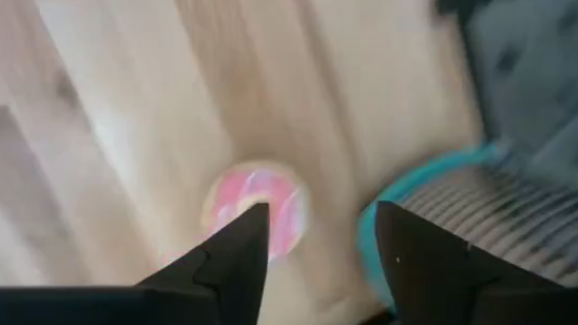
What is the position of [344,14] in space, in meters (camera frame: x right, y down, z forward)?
(0.048, -0.129, 0.293)

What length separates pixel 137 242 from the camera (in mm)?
268

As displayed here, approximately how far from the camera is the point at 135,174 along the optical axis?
0.262 metres

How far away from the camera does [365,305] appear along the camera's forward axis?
332 millimetres

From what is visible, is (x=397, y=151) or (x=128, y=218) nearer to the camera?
(x=128, y=218)

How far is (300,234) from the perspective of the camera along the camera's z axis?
278 mm

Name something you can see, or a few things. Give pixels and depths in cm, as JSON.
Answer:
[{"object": "teal basket", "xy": [451, 217], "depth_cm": 27.7}, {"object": "desk", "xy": [114, 90], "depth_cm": 25.1}, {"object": "doughnut", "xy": [287, 209], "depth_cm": 26.8}]

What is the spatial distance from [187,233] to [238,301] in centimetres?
22.2

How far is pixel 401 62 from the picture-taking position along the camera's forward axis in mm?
313

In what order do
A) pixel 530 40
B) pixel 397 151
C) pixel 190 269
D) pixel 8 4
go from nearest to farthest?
pixel 190 269 < pixel 8 4 < pixel 397 151 < pixel 530 40

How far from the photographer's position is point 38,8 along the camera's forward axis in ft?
0.764

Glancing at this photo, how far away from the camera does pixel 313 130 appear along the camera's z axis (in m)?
0.297

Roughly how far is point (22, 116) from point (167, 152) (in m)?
0.098

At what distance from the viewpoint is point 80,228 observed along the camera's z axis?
10.06 inches

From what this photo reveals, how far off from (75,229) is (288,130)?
0.588 feet

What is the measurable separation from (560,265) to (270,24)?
0.261 metres

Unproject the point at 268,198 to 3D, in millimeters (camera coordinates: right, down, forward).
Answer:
(-16, 28, 263)
